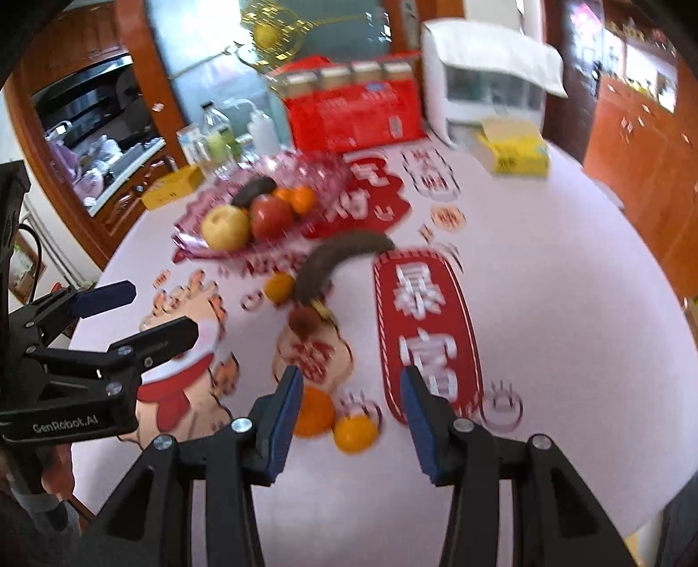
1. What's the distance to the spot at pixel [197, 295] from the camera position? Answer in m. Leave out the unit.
0.346
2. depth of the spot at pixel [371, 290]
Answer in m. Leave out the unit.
0.304
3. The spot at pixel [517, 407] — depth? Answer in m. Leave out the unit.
0.194
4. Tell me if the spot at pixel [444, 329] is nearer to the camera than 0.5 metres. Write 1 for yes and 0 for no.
1
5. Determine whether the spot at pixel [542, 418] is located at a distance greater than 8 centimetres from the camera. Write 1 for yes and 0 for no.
1
